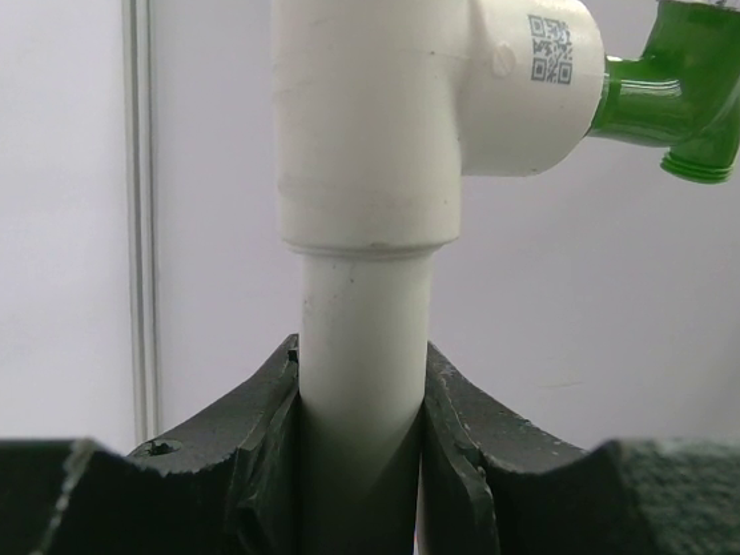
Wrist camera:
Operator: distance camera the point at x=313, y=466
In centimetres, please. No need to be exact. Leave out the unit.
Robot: 11
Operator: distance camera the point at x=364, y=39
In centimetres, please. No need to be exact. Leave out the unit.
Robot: 9
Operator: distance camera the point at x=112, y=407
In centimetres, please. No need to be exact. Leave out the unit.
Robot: 75
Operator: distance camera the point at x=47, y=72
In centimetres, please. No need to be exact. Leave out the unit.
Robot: 59
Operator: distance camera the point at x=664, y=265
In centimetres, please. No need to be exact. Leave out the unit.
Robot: 64
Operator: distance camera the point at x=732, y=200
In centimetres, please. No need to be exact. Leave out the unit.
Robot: 61
